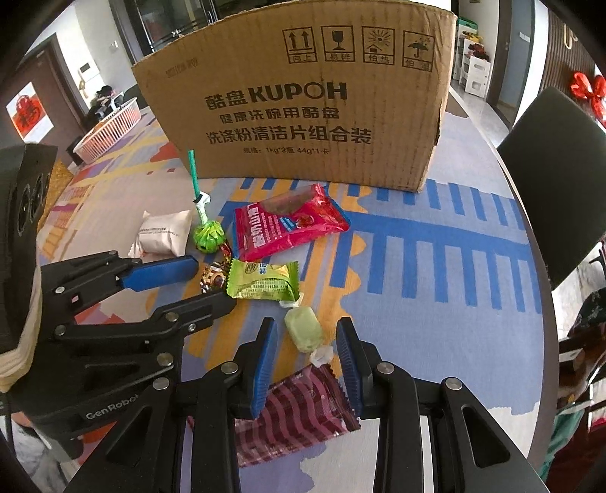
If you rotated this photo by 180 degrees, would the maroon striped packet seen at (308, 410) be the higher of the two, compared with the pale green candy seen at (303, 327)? yes
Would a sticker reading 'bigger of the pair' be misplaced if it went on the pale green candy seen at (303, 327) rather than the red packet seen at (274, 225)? yes
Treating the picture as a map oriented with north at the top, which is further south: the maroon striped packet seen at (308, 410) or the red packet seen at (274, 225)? the maroon striped packet
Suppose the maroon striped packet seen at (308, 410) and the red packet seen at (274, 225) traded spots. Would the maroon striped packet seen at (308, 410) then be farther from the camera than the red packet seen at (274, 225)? yes
